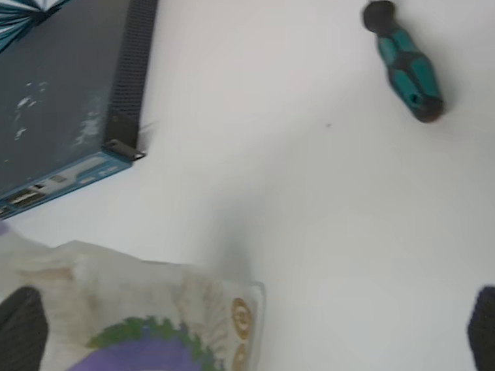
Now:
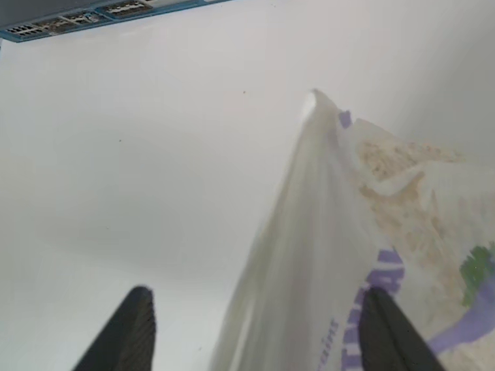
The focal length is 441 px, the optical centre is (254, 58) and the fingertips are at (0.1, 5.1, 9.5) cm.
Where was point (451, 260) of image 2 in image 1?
[98, 324]
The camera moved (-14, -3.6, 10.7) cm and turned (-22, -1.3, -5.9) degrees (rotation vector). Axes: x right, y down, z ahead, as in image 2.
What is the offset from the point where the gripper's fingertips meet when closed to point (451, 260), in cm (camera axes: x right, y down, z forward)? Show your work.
In image 1: (98, 324)
Lens distortion: small
Without the rotation = (98, 324) rotated by (22, 1.3, 5.9) degrees = (113, 114)
Parallax in x = 113 − 451 = -338 px
Pixels from centre = 113 − 254 = -141 px
Depth = (focal length × move right − pixels from centre × move ahead) / parallax = (441 × (-14) − (-141) × 10.7) / (-338) = (-6174 − (-1508.7)) / (-338) = -4665.3 / (-338) = 13.8 cm
Right of the camera ≈ 6.2 cm
Down from the camera ≈ 5.9 cm
Offset = (right, down, depth) − fingertips = (6.2, 5.9, 13.8) − (0.1, 5.1, 9.5) = (6.1, 0.8, 4.3) cm
If I closed now, would that point be between the fingertips? no
